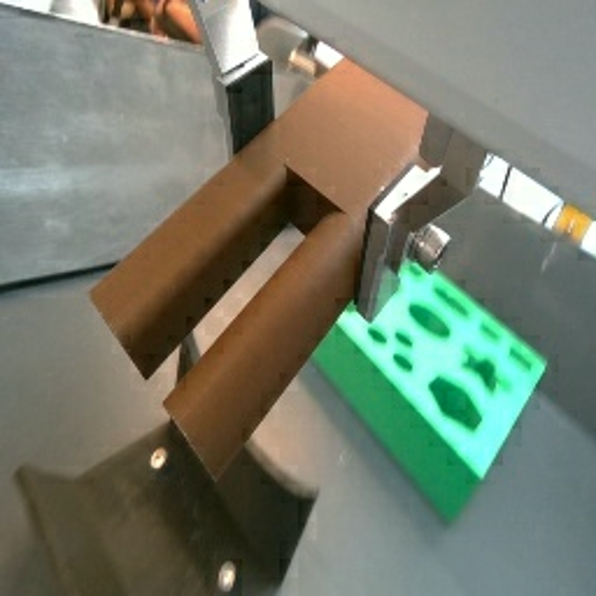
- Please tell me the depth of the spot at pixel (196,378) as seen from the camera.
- 107 mm
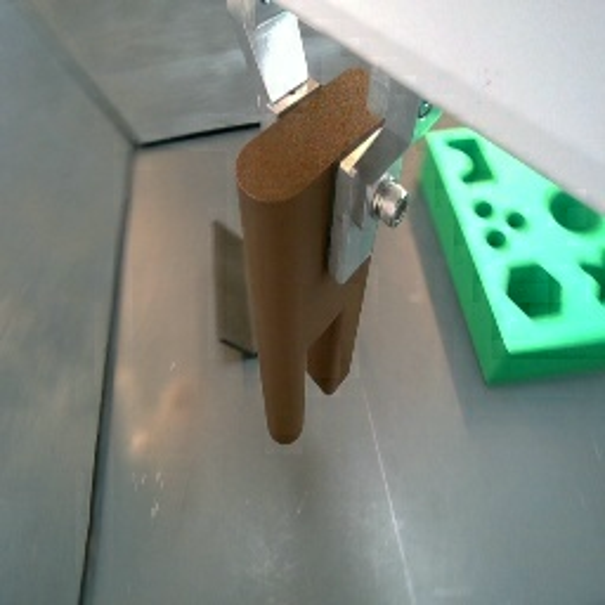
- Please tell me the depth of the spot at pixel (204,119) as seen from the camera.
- 533 mm
